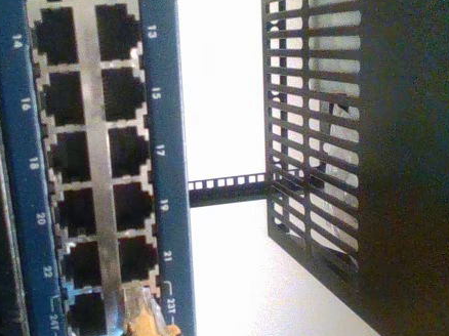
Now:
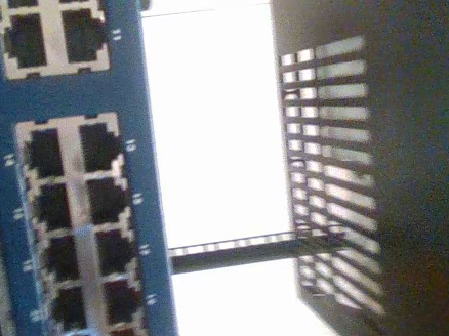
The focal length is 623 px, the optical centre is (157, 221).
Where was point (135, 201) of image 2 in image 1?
[154, 96]
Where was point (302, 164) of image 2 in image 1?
[283, 98]
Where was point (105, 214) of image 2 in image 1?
[120, 109]
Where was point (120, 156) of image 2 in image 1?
[140, 44]
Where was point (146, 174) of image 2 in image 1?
[166, 66]
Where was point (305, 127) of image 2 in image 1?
[288, 59]
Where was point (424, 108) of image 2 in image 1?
[422, 35]
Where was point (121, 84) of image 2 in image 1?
out of view
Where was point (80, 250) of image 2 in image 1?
[92, 147]
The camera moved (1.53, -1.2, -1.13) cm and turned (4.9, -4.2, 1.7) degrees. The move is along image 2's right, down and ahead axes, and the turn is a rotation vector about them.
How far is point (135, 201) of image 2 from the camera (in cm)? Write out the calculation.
Match in image 1: (154, 96)
Lens distortion: small
Corrected for the turn = (154, 96) rotated by (-4.9, 4.2, -1.7) degrees = (197, 150)
Disparity in x = 197 - 135 = 62 px
Pixels from centre = 197 - 157 = 40 px
Depth = (focal length × move right - pixels from centre × move ahead) / disparity = (623 × 1.53 - 40 × (-1.13)) / 62 = (953.19 - (-45.2)) / 62 = 998.39 / 62 = 16.1 cm
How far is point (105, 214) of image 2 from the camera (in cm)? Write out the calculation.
Match in image 1: (120, 109)
Lens distortion: small
Corrected for the turn = (120, 109) rotated by (-4.9, 4.2, -1.7) degrees = (163, 164)
Disparity in x = 163 - 105 = 58 px
Pixels from centre = 163 - 157 = 6 px
Depth = (focal length × move right - pixels from centre × move ahead) / disparity = (623 × 1.53 - 6 × (-1.13)) / 58 = (953.19 - (-6.78)) / 58 = 959.97 / 58 = 16.6 cm
